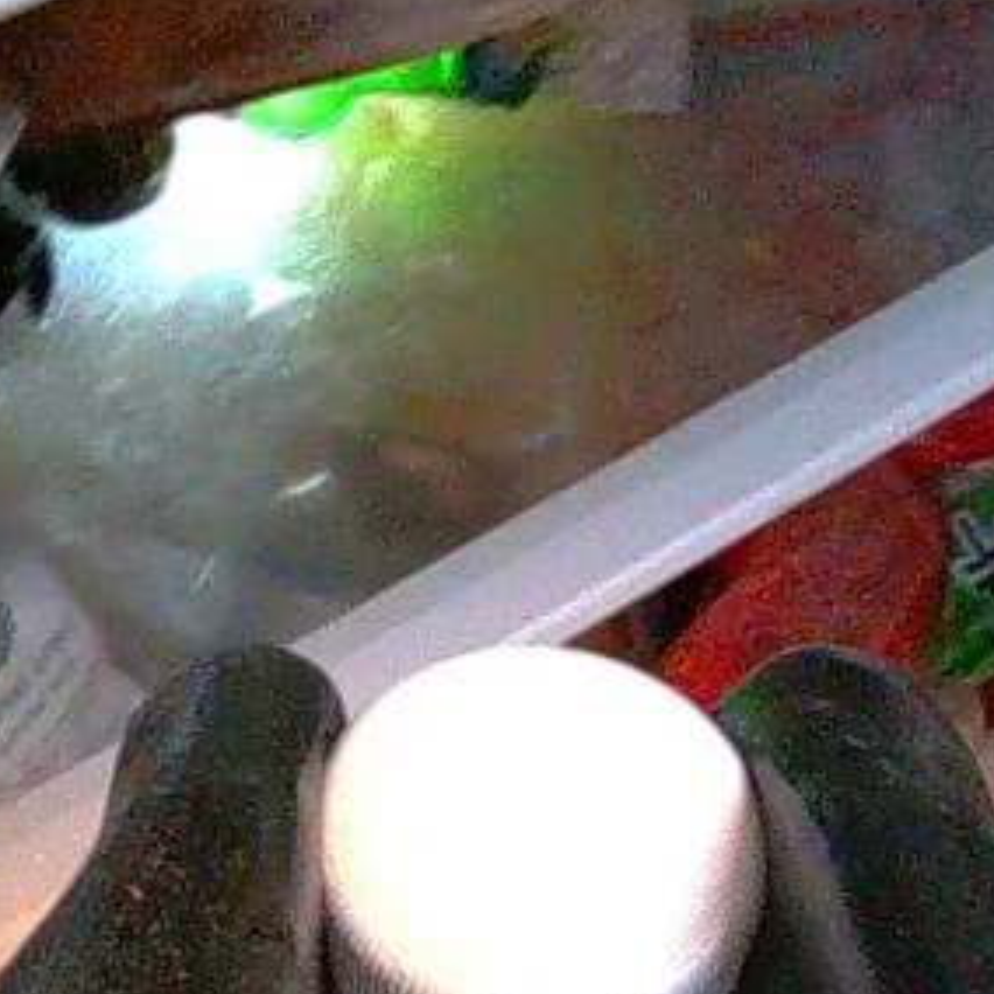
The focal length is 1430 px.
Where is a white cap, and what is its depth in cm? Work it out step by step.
Location: (544, 866)
Edge pixels: (327, 882), (761, 882)
Apparent size = 761 - 327 = 434 px
True size: about 2.5 cm
Depth = focal length * true size / apparent size = 1430 * 2.5 / 434 = 8.2 cm
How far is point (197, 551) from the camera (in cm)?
43.1
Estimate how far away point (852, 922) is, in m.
0.071
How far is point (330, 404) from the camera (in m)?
0.451
